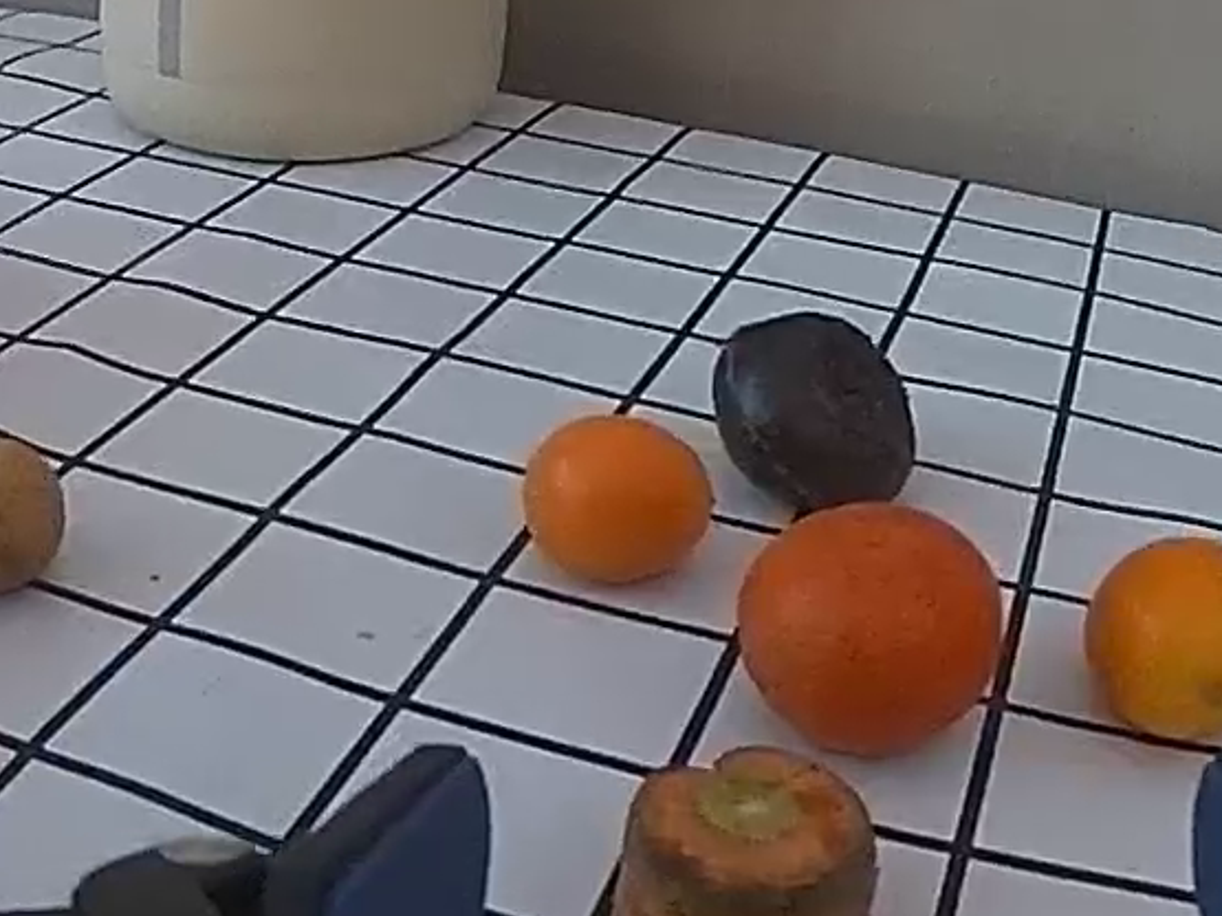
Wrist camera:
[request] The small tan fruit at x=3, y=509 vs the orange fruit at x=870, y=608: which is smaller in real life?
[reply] small tan fruit
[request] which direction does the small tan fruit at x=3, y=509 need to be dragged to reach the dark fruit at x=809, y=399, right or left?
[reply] right
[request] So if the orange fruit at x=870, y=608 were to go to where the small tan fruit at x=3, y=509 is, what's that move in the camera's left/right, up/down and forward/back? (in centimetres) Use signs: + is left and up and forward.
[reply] (14.9, 1.3, 0.5)
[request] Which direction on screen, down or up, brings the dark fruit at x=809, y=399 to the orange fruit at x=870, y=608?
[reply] down
